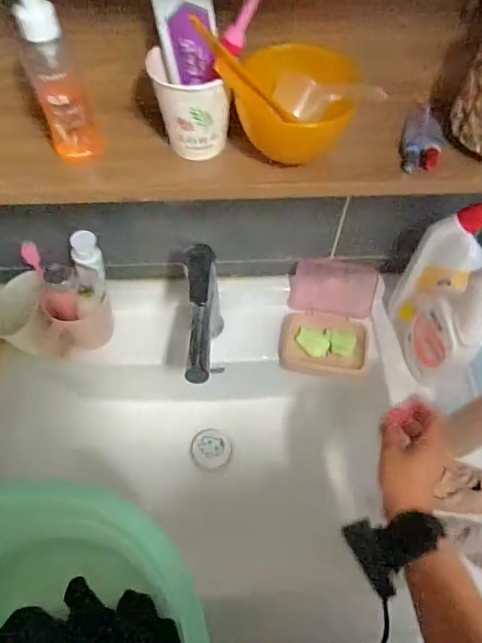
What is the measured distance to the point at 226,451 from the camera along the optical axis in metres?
0.781

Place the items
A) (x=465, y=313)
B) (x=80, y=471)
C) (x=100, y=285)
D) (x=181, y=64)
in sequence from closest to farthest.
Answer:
1. (x=181, y=64)
2. (x=465, y=313)
3. (x=100, y=285)
4. (x=80, y=471)

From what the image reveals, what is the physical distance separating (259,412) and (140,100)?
51.8cm

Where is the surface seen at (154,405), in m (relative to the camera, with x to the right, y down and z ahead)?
(-0.143, 0.139, 0.778)

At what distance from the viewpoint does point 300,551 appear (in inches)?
28.85

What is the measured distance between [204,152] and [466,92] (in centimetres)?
24.1

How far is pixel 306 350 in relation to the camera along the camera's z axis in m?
0.713

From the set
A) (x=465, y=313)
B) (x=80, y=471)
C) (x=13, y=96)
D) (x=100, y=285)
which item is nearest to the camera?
(x=13, y=96)

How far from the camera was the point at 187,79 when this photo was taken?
404mm

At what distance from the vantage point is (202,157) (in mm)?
440

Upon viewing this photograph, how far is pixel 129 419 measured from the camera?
2.509 feet

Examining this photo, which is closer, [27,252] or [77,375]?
[27,252]

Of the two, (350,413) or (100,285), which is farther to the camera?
(350,413)

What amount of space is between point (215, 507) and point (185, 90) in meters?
0.610

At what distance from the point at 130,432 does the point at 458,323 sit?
51.0cm

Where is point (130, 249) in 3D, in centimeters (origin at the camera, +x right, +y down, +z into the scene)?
(-16.3, -10.6, 70.1)

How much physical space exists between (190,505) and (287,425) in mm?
201

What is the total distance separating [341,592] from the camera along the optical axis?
0.695 meters

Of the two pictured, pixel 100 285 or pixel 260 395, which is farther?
pixel 260 395

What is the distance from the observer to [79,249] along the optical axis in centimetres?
58.0

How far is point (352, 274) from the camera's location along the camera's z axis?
71.3 centimetres

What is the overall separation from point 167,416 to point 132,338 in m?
0.143

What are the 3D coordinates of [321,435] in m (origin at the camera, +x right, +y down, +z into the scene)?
(0.132, 0.187, 0.775)
